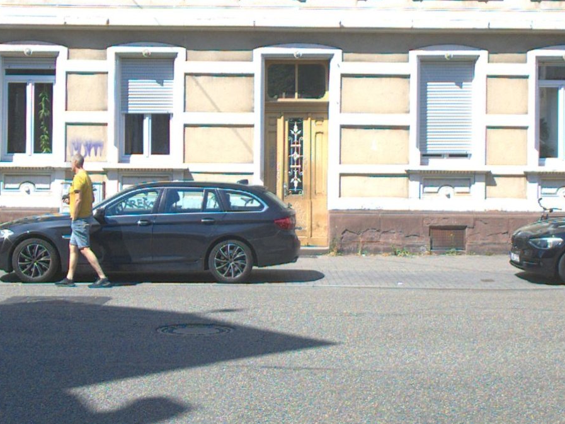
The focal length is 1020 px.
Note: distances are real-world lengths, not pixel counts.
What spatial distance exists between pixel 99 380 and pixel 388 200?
43.3 feet

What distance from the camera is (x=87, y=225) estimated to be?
14671mm

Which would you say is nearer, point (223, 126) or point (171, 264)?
point (171, 264)

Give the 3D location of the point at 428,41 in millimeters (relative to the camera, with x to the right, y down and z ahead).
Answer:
(2910, -3246, 20272)

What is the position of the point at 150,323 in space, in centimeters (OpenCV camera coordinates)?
(-137, 110, 1053)

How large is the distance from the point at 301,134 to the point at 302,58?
1.45 meters

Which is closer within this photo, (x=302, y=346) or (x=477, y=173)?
(x=302, y=346)

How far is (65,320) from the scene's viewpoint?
35.3 ft

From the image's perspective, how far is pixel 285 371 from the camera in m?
8.04

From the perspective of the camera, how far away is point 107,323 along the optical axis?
1040 centimetres

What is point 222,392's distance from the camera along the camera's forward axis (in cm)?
724

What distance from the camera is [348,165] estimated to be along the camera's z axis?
20.3 m

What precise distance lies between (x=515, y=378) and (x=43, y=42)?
47.6 ft

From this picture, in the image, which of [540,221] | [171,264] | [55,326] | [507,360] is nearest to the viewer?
[507,360]

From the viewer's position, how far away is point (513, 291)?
14.7m

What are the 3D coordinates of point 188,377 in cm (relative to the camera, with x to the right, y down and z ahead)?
(-71, 119, 771)

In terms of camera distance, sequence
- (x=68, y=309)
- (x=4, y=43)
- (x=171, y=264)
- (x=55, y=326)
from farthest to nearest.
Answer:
(x=4, y=43), (x=171, y=264), (x=68, y=309), (x=55, y=326)

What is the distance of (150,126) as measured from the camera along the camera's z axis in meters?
25.1

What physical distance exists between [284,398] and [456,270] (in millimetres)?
10591

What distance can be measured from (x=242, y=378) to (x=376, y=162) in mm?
12973

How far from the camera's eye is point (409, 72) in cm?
2026

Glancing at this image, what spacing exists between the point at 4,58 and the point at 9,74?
2913 millimetres

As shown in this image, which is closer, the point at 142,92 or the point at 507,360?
the point at 507,360
